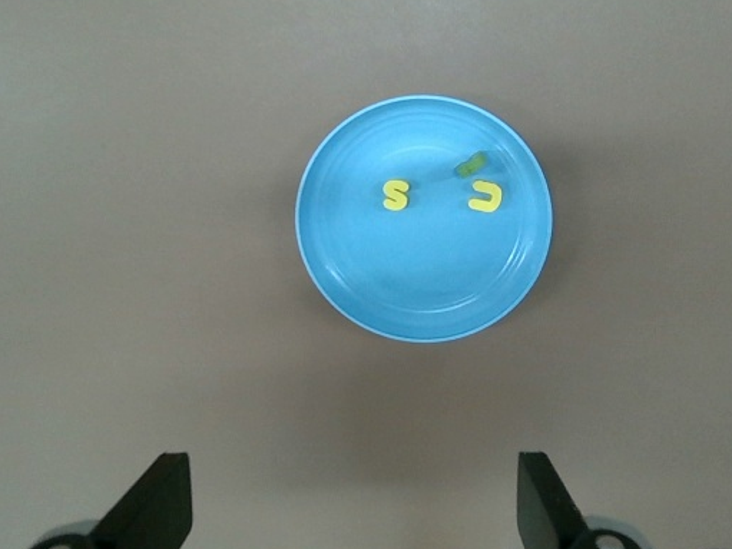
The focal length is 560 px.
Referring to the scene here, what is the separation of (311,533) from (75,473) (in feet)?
0.819

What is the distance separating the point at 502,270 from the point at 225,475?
34.2cm

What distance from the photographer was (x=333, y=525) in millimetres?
569

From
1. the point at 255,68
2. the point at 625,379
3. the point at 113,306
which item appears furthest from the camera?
the point at 113,306

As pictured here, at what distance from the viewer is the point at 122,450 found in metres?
0.567

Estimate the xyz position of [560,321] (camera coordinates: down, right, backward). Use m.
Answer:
(0.040, 0.165, -0.464)

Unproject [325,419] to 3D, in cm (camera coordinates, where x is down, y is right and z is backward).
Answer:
(13.5, -3.7, -52.6)

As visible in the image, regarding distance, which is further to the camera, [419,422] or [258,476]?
[258,476]

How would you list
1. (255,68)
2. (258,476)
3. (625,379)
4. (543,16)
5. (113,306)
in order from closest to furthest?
(543,16)
(255,68)
(625,379)
(113,306)
(258,476)

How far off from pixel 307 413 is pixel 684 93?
41.2 centimetres

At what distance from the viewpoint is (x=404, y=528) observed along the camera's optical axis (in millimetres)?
560

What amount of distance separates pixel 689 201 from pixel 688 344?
0.410 ft

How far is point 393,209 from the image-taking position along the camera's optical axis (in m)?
0.439

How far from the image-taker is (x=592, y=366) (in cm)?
47.5

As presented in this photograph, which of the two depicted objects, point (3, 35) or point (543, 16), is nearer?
point (543, 16)

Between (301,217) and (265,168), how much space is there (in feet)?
0.170

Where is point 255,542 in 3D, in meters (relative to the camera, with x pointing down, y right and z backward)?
(0.278, -0.114, -0.590)

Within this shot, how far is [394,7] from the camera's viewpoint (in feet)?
1.295

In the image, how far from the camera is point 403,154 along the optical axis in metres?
0.425

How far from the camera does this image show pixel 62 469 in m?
0.585

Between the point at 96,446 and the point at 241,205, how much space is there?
302mm

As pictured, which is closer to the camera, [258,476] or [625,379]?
[625,379]

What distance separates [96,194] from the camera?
1.554 feet
